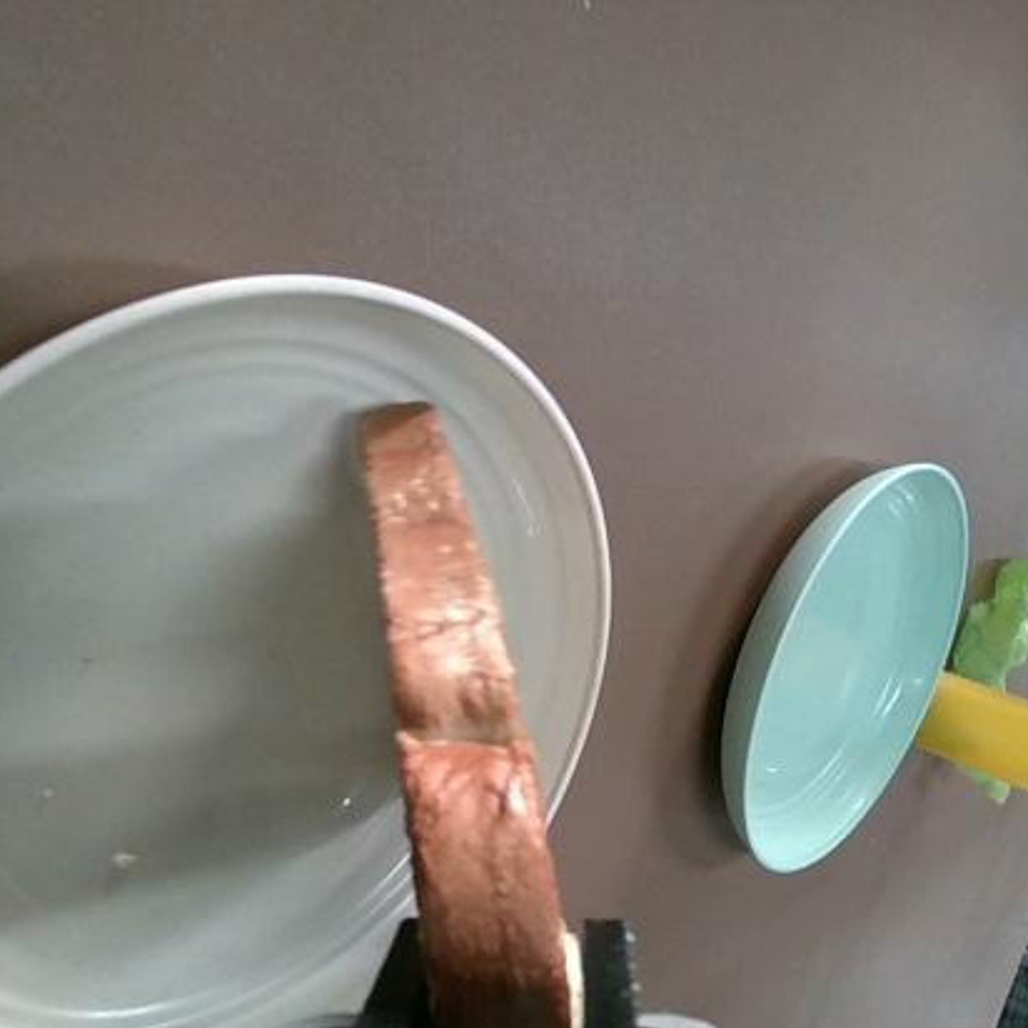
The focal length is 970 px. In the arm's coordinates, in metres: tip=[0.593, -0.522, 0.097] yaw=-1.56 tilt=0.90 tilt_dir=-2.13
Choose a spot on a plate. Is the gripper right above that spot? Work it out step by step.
Plate: at (96, 752)
Spot straight below the gripper: (219, 740)
Error right in the picture ≈ -0.026 m
Error up in the picture ≈ 0.012 m
Picture right, in the arm's axes = (cos(yaw), sin(yaw)) = (cos(-1.56), sin(-1.56)) = (0.011, -1.000)
Picture up, in the arm's axes = (-sin(yaw), cos(yaw)) = (1.000, 0.011)
Move = error right × picture right + error up × picture up = -0.026 × (0.011, -1.000) + 0.012 × (1.000, 0.011) = (0.012, 0.026) m
Goal = tip + move = (0.593, -0.522) + (0.012, 0.026) = (0.605, -0.496) m
Distance to move = √(0.012² + 0.026²) = 0.029 m
Lined up (within 0.02 m)? 0.029 ≥ 0.02, so no
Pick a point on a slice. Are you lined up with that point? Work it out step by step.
Slice: at (457, 724)
Spot straight below the gripper: (219, 740)
Error right in the picture ≈ 0.002 m
Error up in the picture ≈ 0.046 m
Picture right, in the arm's axes = (cos(yaw), sin(yaw)) = (cos(-1.56), sin(-1.56)) = (0.011, -1.000)
Picture up, in the arm's axes = (-sin(yaw), cos(yaw)) = (1.000, 0.011)
Move = error right × picture right + error up × picture up = 0.002 × (0.011, -1.000) + 0.046 × (1.000, 0.011) = (0.046, -0.001) m
Goal = tip + move = (0.593, -0.522) + (0.046, -0.001) = (0.639, -0.523) m
Distance to move = √(0.046² + (-0.001)²) = 0.046 m
Lined up (within 0.02 m)? 0.046 ≥ 0.02, so no
